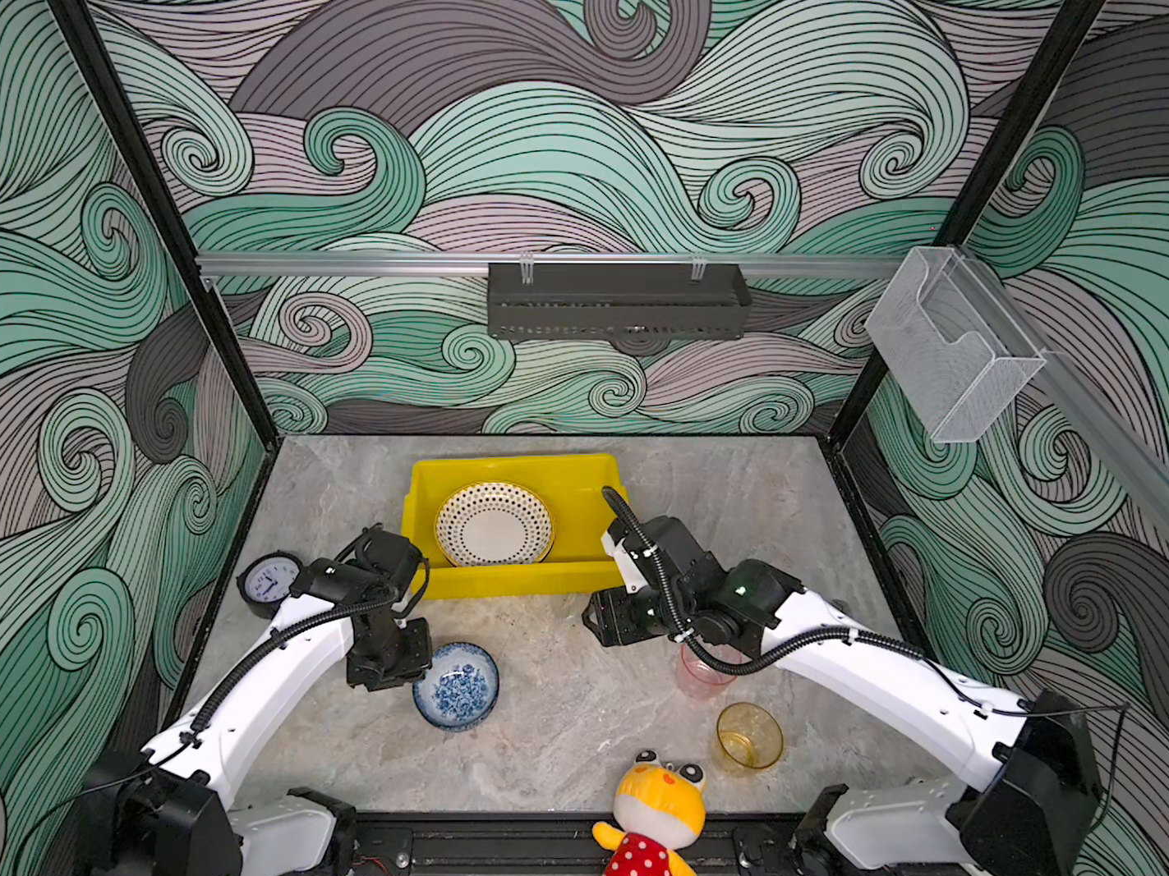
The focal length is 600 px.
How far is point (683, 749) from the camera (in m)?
0.843
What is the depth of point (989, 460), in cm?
87.8
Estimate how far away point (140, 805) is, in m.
0.445
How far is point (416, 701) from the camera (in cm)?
80.2
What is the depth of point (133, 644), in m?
0.856
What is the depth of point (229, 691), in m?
0.462
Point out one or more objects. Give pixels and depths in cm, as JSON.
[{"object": "amber transparent cup", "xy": [748, 739], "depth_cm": 83.8}, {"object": "yellow plush toy", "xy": [660, 806], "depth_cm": 72.2}]
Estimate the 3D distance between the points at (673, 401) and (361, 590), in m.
0.842
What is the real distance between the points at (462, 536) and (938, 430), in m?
0.731
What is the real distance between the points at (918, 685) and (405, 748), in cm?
64.8
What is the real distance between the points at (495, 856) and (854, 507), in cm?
91.0
